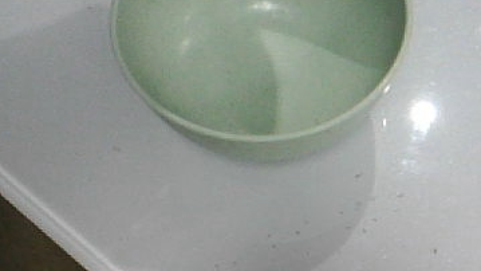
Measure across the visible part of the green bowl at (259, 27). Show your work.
Physical span ≈ 12.6 cm
Edges: (113, 37), (405, 37)
Span in pixels = 405 − 113 = 292 px
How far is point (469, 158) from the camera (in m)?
0.335
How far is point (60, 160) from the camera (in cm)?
33.6
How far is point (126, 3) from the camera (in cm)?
29.9
